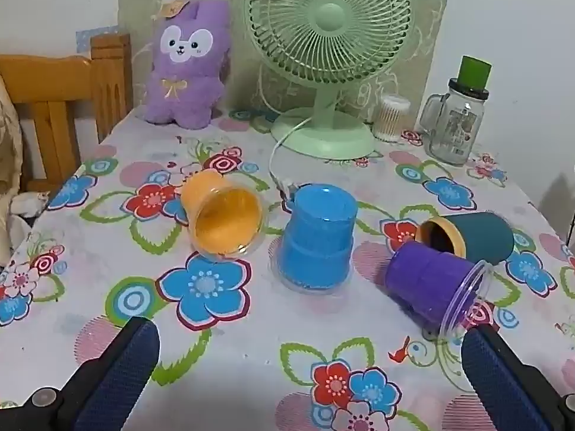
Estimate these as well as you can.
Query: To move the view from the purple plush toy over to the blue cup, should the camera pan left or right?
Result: right
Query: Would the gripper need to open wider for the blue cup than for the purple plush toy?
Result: no
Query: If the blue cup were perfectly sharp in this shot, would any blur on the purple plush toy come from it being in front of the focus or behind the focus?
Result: behind the focus
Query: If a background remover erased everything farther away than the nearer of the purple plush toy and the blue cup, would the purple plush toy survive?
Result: no
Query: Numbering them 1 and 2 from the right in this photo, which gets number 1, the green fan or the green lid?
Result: the green lid
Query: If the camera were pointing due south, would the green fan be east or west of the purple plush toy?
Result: west
